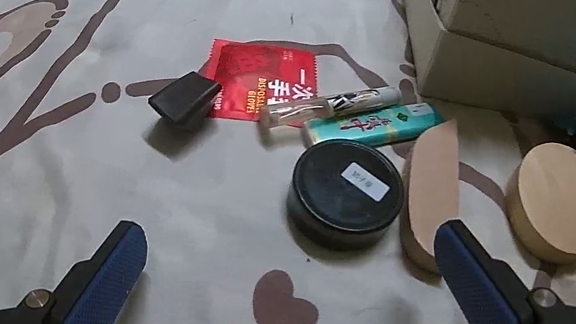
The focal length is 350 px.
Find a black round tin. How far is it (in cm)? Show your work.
Position in the image: (345, 196)
Endpoints: (291, 179), (399, 212)
Apparent size = sqrt((399 - 291)^2 + (212 - 179)^2) = 113 px
Actual size ≈ 4.7 cm
Depth = focal length * actual size / apparent size = 350 * 4.7 / 113 = 14.6 cm
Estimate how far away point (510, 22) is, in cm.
15.7
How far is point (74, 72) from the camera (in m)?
0.184
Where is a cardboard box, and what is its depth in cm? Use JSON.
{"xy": [546, 37], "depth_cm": 15.5}
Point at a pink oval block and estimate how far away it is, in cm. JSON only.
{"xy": [433, 190], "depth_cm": 14.4}
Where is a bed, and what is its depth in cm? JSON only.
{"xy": [8, 133], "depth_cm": 14.7}
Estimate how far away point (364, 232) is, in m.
0.127
